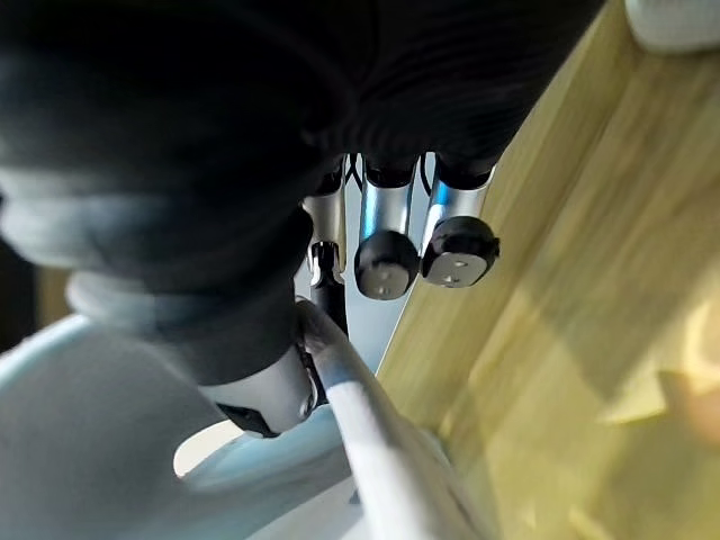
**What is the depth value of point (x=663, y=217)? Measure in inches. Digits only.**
6.0

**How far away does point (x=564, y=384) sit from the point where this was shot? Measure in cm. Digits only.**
17.7

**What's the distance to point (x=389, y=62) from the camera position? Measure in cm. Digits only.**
4.6

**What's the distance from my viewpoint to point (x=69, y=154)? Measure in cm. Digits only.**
3.7

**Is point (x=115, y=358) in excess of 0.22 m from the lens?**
no

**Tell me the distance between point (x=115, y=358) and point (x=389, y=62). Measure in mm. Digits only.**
109

